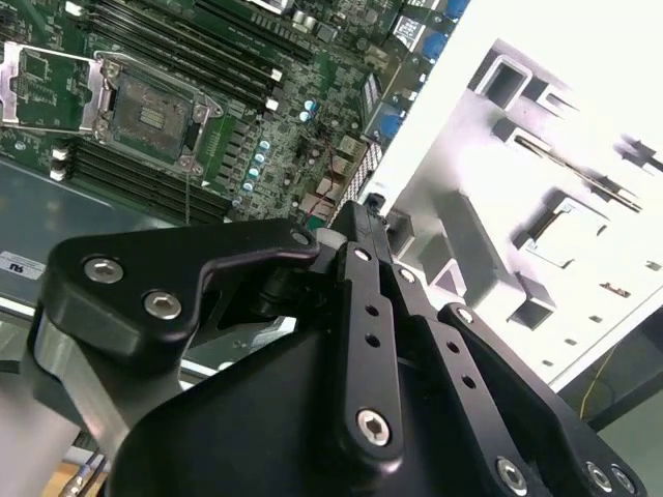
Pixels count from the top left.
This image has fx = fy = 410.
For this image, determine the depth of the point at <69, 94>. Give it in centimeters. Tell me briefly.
Looks like 32.6 centimetres.

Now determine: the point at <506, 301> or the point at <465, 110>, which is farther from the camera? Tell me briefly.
The point at <465, 110> is farther.

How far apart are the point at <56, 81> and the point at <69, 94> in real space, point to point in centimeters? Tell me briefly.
About 1.3 centimetres, straight-line.

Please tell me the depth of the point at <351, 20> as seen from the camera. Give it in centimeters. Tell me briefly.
Its depth is about 29.1 centimetres.

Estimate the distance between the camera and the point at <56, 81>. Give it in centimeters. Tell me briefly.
32.1 centimetres or so.

